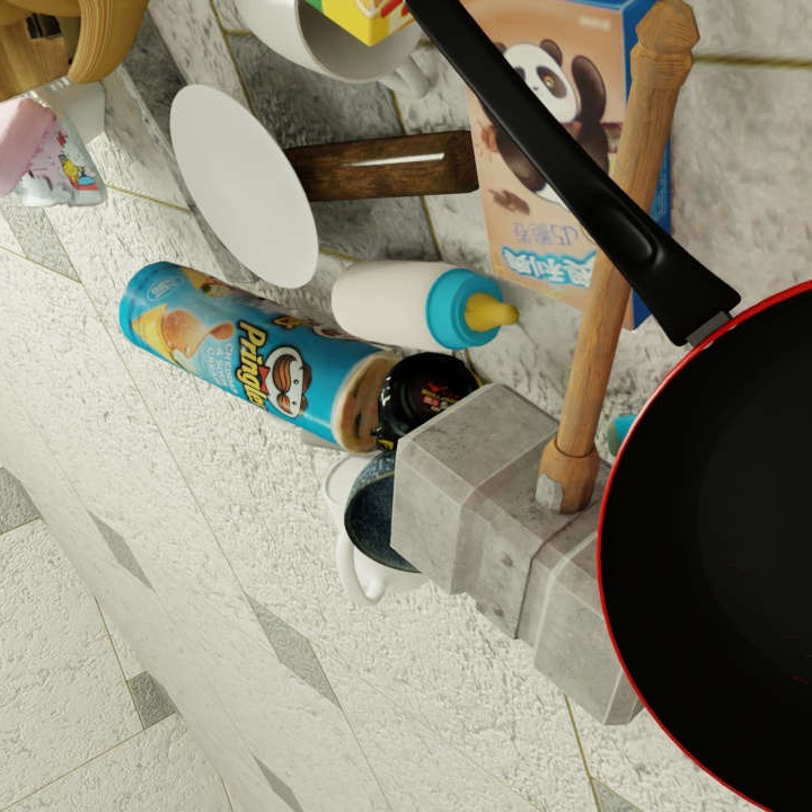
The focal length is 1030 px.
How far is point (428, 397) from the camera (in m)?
0.623
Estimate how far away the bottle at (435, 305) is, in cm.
59.2
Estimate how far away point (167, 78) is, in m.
0.587
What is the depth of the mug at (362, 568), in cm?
78.2
